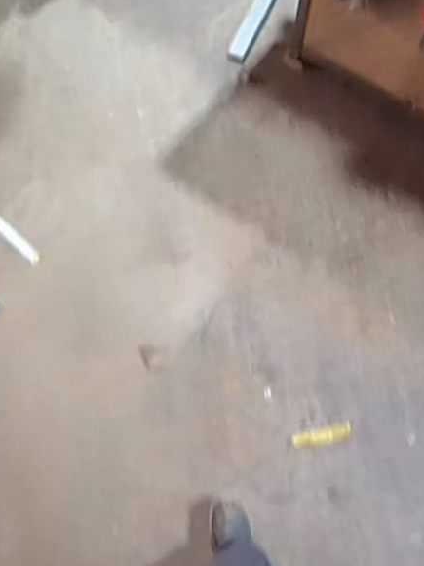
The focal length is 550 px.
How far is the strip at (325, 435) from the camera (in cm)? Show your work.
Endpoints: (291, 444), (351, 429)
Actual span ≈ 17.3 cm
Apparent span = √((351 − 291)² + (444 − 429)²) = 62 px
Distance = focal length × actual span / apparent span = 550 × 17.3 / 62 = 153.5 cm
